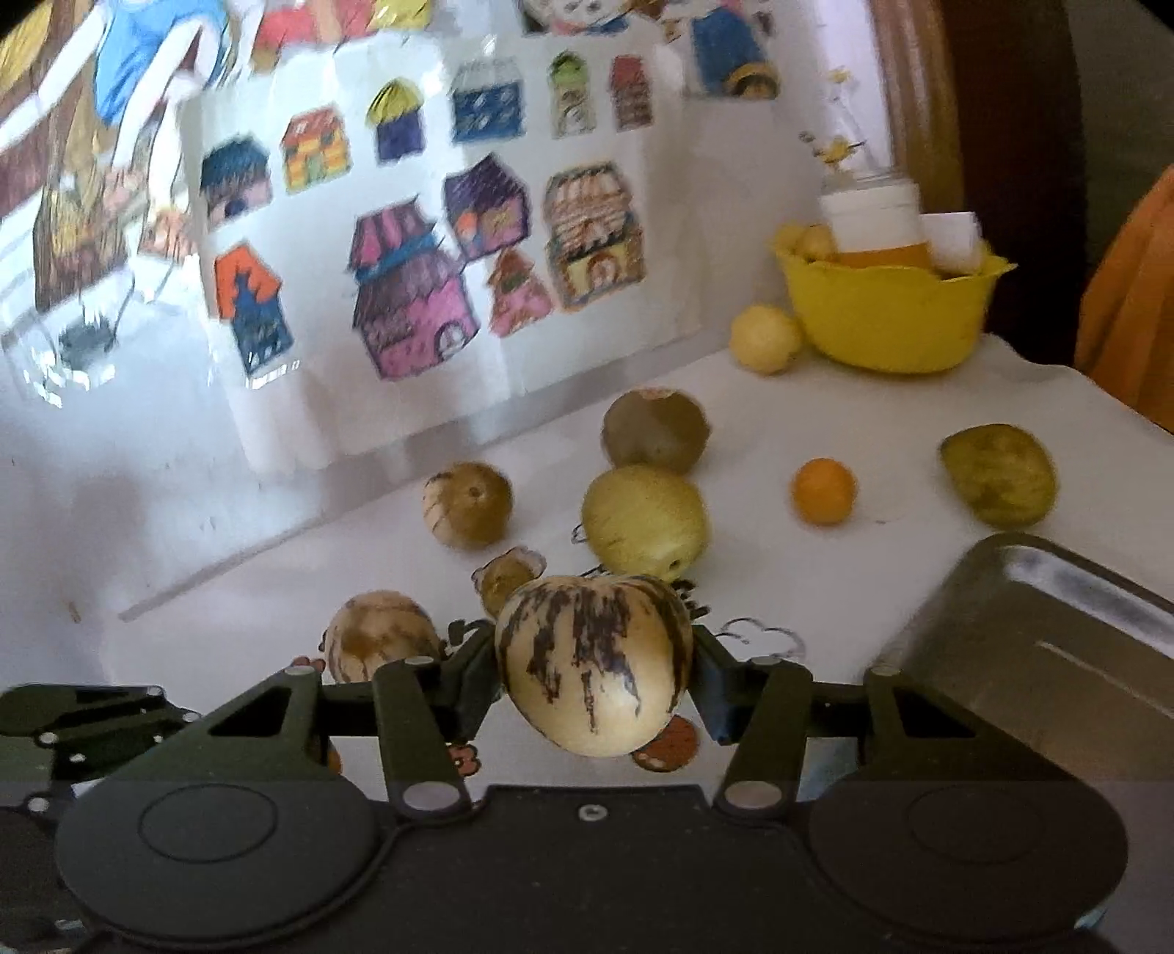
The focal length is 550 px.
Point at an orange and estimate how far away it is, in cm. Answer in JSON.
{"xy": [821, 488], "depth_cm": 25.9}
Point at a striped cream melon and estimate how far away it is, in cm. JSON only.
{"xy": [593, 657], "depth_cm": 11.2}
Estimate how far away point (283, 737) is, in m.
0.062
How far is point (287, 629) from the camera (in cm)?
27.2
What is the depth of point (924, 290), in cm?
30.8
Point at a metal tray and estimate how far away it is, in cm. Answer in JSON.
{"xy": [1041, 641], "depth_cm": 17.6}
